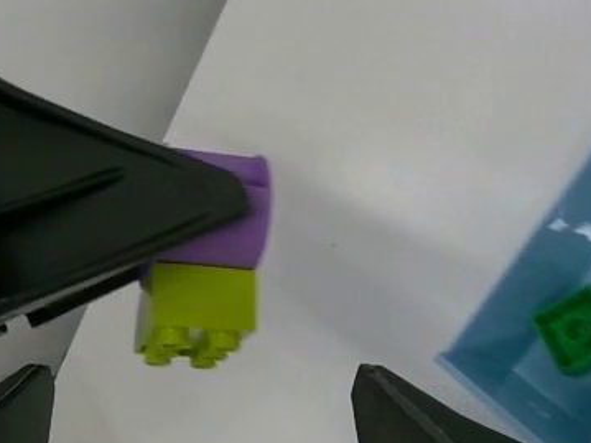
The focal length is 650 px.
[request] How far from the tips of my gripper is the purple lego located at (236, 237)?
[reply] The Euclidean distance from the gripper fingertips to the purple lego located at (236, 237) is 5.2 cm.
